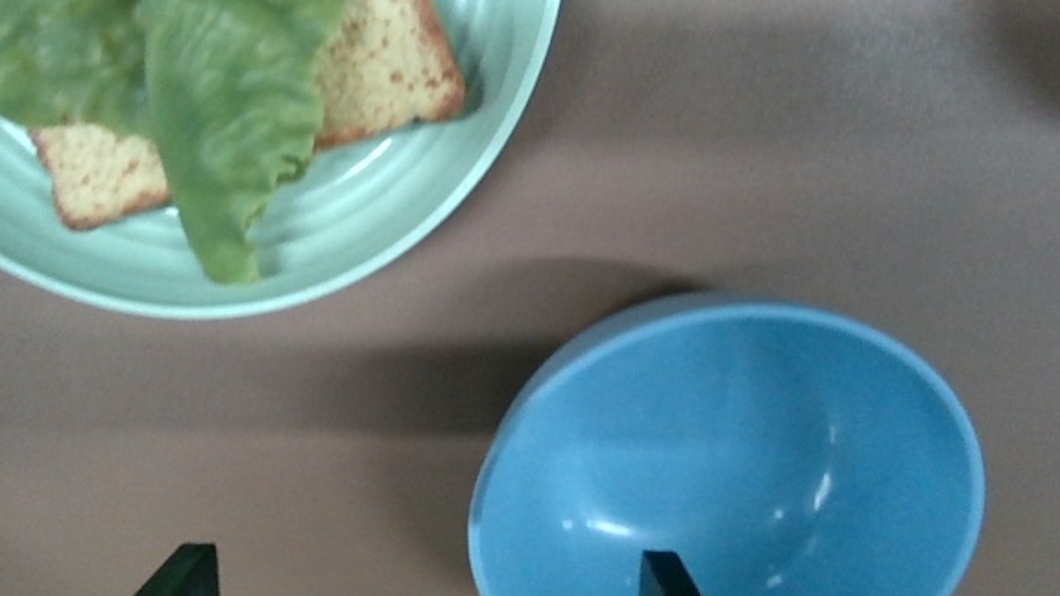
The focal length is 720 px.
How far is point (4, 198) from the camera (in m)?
0.201
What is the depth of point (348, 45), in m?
0.176
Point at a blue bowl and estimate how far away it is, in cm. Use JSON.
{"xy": [728, 488], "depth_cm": 24.1}
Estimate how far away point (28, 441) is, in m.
0.248
